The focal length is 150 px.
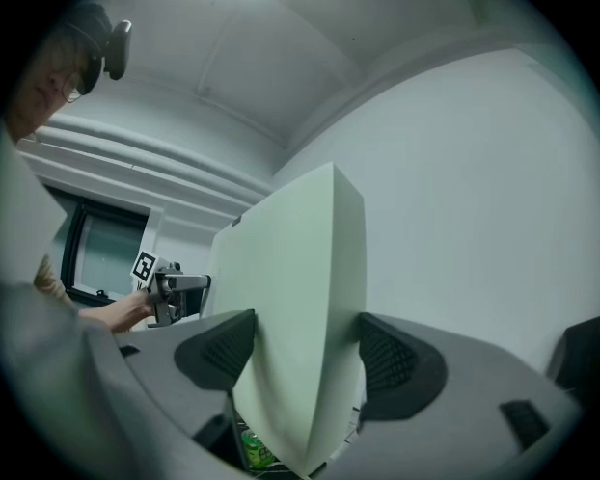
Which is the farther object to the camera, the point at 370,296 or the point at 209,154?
the point at 209,154

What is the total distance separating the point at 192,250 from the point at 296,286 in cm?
140.1

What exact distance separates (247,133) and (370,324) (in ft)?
7.136

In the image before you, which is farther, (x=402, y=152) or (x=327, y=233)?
(x=402, y=152)

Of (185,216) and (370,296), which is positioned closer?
(370,296)

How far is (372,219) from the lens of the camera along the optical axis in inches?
22.87

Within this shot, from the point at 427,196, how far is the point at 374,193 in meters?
0.227

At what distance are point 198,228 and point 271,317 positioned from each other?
1.428m

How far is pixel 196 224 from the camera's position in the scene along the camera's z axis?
117.2 cm

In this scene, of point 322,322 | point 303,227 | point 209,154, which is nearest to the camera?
point 322,322

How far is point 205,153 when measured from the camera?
121.8 centimetres

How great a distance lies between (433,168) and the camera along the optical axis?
404 millimetres

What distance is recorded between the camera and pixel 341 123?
899 mm

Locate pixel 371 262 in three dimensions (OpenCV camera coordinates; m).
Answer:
(0.287, 0.091, 0.542)

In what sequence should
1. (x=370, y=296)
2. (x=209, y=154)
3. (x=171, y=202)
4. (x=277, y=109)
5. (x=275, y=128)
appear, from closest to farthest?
1. (x=370, y=296)
2. (x=171, y=202)
3. (x=209, y=154)
4. (x=277, y=109)
5. (x=275, y=128)

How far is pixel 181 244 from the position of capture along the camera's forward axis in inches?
41.98

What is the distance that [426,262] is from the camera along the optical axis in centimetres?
38.6

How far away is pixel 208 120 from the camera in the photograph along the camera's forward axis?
1.265 m

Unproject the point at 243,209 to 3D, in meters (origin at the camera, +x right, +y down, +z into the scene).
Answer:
(-0.572, -0.307, 1.414)

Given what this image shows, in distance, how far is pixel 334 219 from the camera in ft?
0.261

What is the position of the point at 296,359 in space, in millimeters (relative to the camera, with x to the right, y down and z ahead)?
(-2, 62, 64)

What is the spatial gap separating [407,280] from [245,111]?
7.764 ft

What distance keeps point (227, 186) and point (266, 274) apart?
1214 mm
